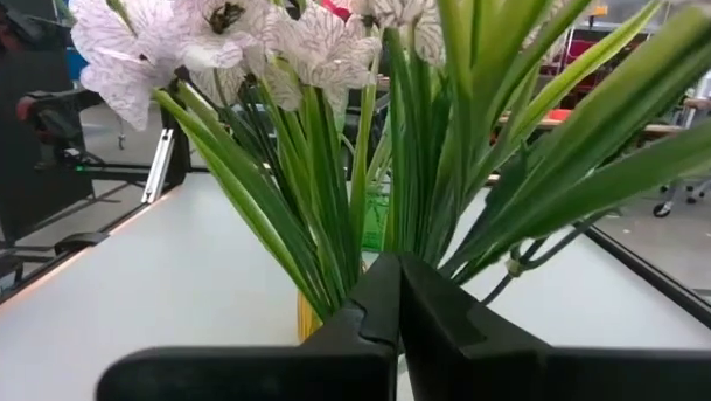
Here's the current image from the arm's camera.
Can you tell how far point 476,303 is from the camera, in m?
Close to 0.072 m.

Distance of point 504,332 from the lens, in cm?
About 6.1 cm from the camera.

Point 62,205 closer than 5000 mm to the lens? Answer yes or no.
Yes

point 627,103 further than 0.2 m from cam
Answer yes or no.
No

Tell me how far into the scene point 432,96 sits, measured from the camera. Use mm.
About 116 mm.

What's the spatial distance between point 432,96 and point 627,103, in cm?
My estimate is 5.1 cm.

